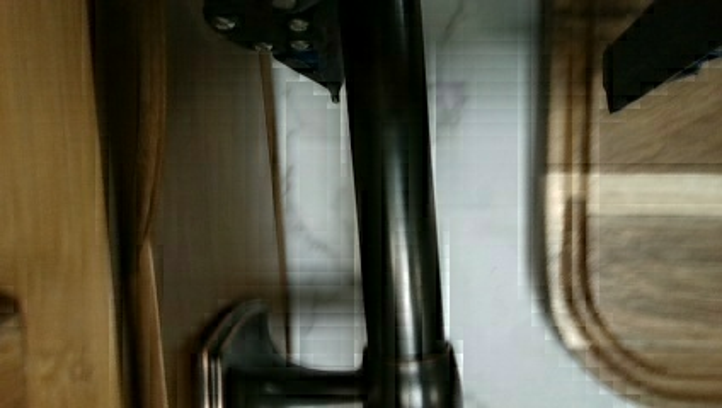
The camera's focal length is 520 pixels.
Find the real distance, not the image one, between point (x=314, y=391) and point (x=644, y=357). (Unit: cm) Roughly is fine.
about 13 centimetres
Report the point-to-point distance between point (x=535, y=118) and point (x=58, y=230). (Unit: cm) Roughly is fine.
about 17 centimetres
Nearer to camera: point (x=9, y=113), or point (x=469, y=162)?
point (x=9, y=113)
